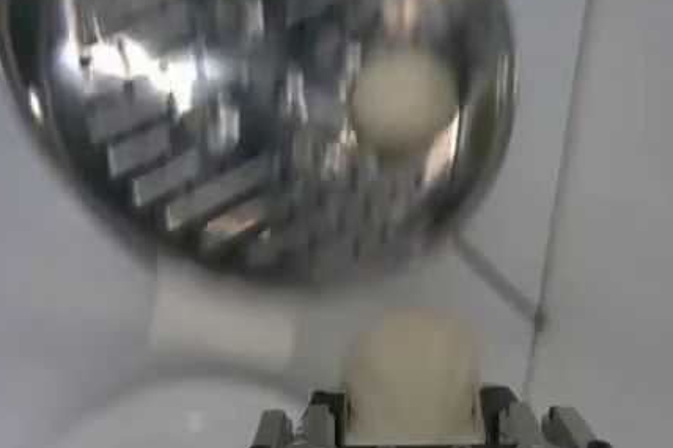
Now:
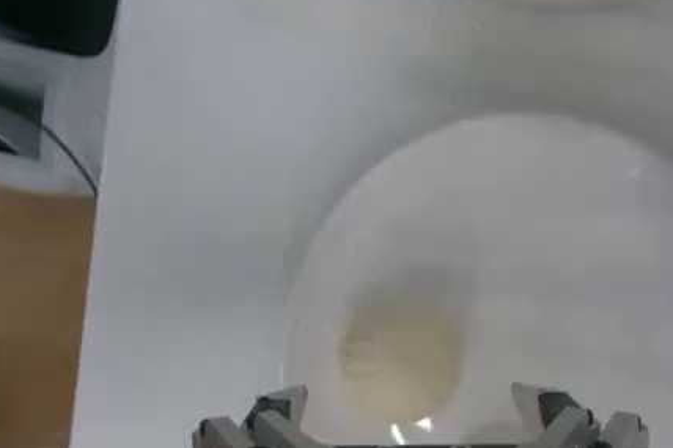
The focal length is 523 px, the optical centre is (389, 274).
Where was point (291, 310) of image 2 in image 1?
out of view
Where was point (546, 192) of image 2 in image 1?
[220, 436]
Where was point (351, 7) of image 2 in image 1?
[83, 293]
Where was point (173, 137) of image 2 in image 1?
out of view
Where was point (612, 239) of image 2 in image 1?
out of view
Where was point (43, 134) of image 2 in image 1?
out of view
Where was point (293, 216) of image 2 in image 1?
out of view
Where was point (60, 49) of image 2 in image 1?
out of view
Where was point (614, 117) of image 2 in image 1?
[280, 379]
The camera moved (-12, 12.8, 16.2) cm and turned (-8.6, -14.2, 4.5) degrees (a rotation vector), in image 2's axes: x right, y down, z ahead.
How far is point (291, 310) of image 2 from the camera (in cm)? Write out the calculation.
In image 1: out of view, so can't triangulate
Depth by eye ≈ 32.6 cm
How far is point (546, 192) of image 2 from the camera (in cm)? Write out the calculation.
In image 1: (220, 436)
Lens distortion: small
Without the rotation = (220, 436) rotated by (8.6, 14.2, -4.5) degrees = (368, 355)
Parallax in x = 368 - 546 = -178 px
Pixels from centre = 368 - 389 = -21 px
Depth = (focal length * move right - pixels from centre * move ahead) / parallax = (523 * (-12) - (-21) * 16.2) / (-178) = (-6276 - (-340.2)) / (-178) = -5935.8 / (-178) = 33.3 cm
